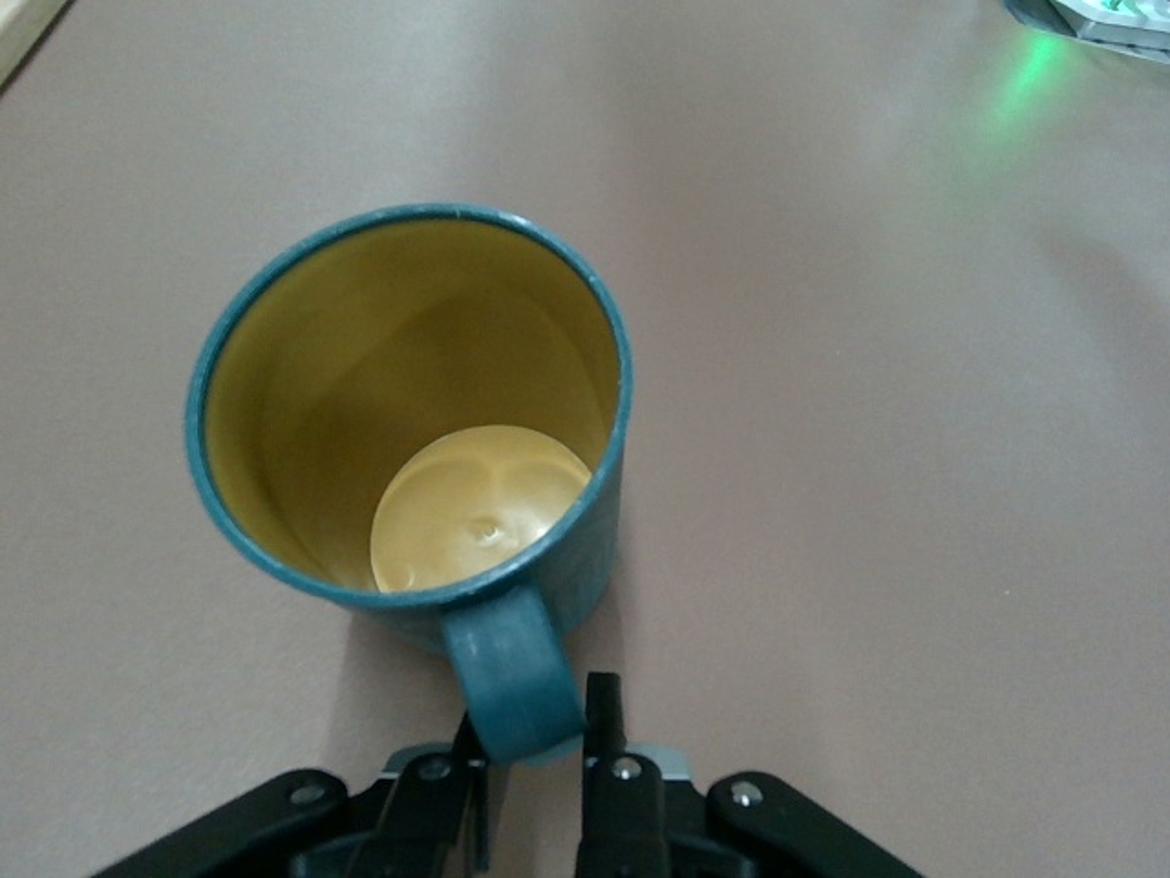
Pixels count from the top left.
To blur out the cup for privacy, which half of the image can stay sharp, left or right?
right
With two side-by-side cameras at this spot, which would have the bigger pixel offset between views: the handle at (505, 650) or the cup?
the handle
If an object at the centre and the cup were listed from left to right, would the cup be listed after or before the centre object?
before
